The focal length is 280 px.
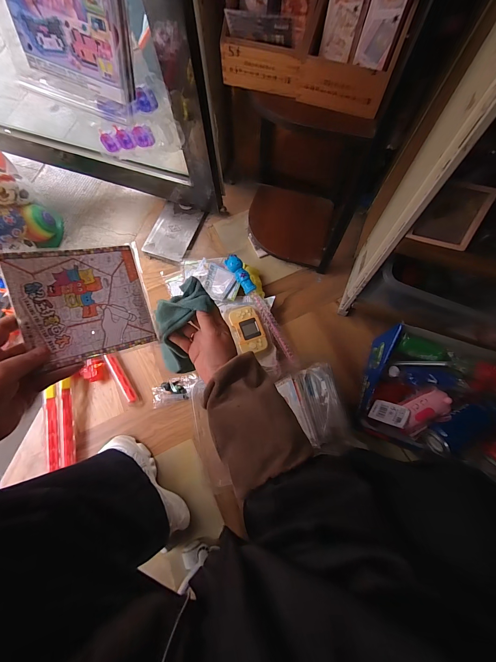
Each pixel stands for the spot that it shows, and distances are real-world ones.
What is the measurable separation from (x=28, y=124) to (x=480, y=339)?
5.722 feet

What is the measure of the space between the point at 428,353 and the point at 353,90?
0.507m

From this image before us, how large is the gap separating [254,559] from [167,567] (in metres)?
0.480

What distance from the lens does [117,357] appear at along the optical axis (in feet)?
2.416

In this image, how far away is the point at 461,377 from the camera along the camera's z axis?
0.586 meters

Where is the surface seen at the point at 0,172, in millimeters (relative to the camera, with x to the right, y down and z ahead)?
(-670, -429, 758)

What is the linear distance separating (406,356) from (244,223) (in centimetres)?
59.4

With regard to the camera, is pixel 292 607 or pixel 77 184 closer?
pixel 292 607

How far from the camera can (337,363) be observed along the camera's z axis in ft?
2.388

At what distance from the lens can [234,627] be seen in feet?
0.675

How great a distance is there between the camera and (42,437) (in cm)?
68.9

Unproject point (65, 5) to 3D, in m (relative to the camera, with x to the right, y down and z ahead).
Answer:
(-0.233, -0.416, 0.358)

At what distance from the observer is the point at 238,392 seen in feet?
1.146

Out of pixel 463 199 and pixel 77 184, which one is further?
pixel 77 184

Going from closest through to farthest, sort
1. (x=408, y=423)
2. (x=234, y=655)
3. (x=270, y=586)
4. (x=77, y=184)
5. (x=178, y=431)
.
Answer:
(x=234, y=655) < (x=270, y=586) < (x=408, y=423) < (x=178, y=431) < (x=77, y=184)

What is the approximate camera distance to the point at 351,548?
23.7 cm

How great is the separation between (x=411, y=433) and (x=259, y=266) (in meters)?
0.563

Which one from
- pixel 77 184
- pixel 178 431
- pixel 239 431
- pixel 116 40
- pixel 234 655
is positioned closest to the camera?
pixel 234 655

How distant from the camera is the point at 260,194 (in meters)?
0.872

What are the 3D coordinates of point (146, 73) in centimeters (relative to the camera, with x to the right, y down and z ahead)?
(-19.2, -48.9, 53.3)

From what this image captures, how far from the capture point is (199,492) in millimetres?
656

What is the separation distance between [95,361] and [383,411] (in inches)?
28.04

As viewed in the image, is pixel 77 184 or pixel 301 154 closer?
pixel 301 154
